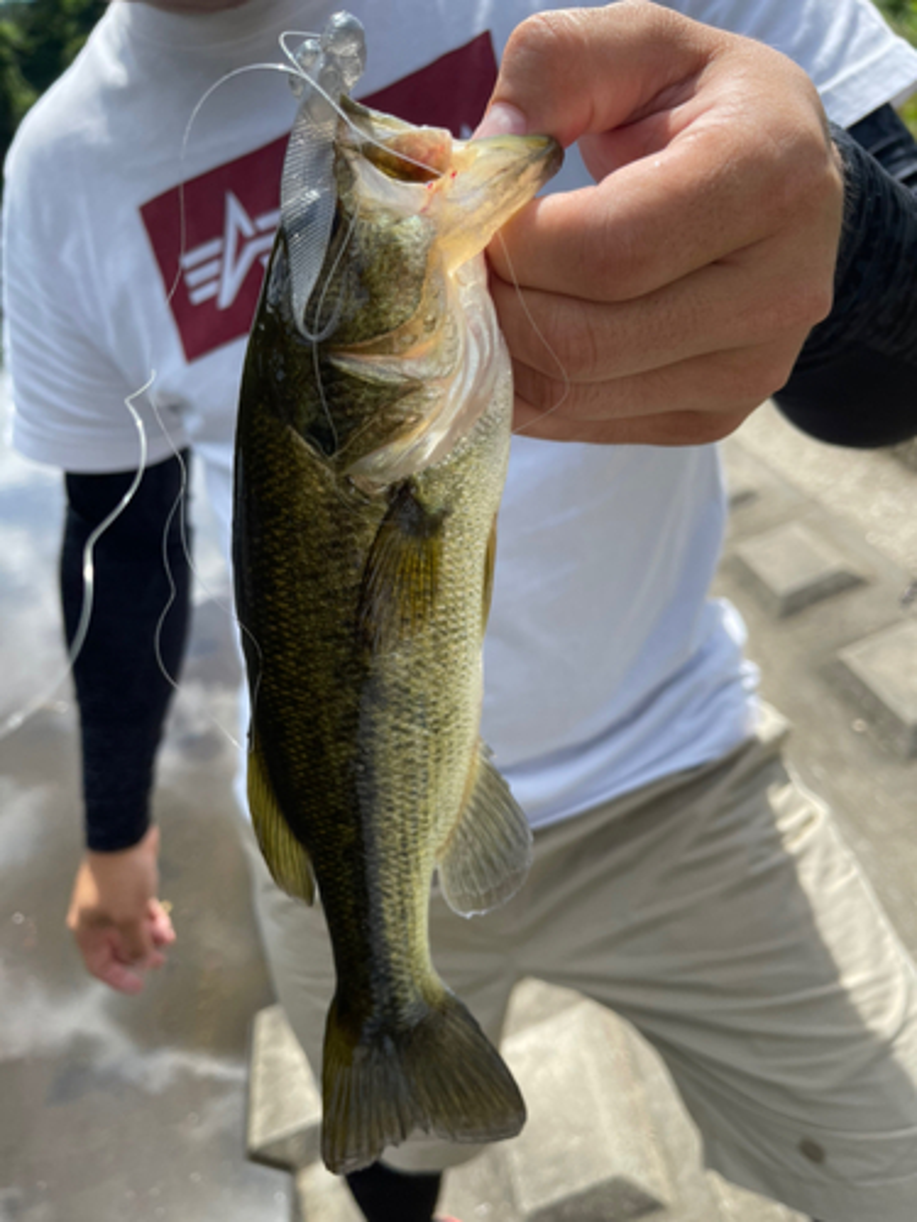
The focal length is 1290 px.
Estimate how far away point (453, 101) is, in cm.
73.6
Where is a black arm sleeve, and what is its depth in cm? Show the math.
Position in the image: (125, 636)
Opposite edges: (116, 846), (130, 475)
Size in the image = √((130 − 116)² + (846 − 475)²) = 371 px
True size ≈ 27.0 cm
Distance = focal length × true size ÷ size in the image = 1290 × 27.0 ÷ 371 = 93.9 cm
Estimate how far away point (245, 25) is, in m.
0.74
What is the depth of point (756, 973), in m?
0.81
